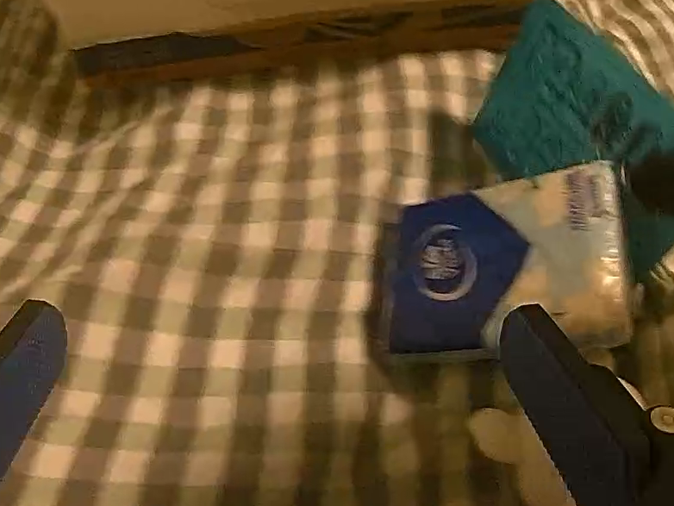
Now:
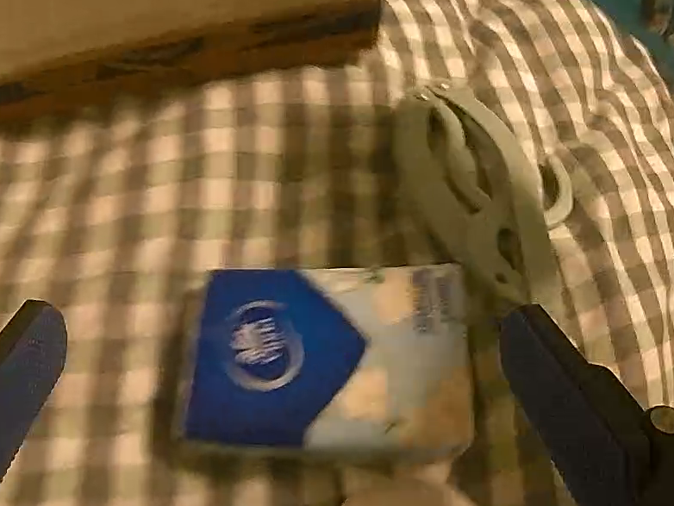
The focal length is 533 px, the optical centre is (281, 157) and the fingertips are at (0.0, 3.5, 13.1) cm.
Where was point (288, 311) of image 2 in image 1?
[465, 230]
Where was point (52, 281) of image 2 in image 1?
[282, 199]
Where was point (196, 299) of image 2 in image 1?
[393, 229]
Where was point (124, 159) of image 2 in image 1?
[335, 109]
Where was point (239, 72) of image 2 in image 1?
[424, 49]
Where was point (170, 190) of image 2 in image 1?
[381, 134]
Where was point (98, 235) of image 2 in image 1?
[320, 166]
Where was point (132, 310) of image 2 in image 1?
[356, 228]
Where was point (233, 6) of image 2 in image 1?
out of view
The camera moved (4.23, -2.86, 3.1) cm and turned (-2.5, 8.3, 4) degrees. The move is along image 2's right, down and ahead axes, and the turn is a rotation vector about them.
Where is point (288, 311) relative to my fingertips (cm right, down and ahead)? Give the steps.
In image 1: (465, 230)
Lens distortion: too large to triangulate
Depth ≈ 13.3 cm
Right of the camera ≈ 0.2 cm
Down from the camera ≈ 4.0 cm
Offset = (right, down, depth) - fingertips = (0.2, 4.0, 13.3) - (0.0, 3.5, 13.1) = (0.2, 0.5, 0.2) cm
Between the fingers? yes
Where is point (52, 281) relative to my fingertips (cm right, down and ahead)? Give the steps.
In image 1: (282, 199)
Lens distortion: too large to triangulate
Depth ≈ 14.2 cm
Right of the camera ≈ -6.7 cm
Down from the camera ≈ 3.6 cm
Offset = (right, down, depth) - fingertips = (-6.7, 3.6, 14.2) - (0.0, 3.5, 13.1) = (-6.7, 0.1, 1.1) cm
Between the fingers? no
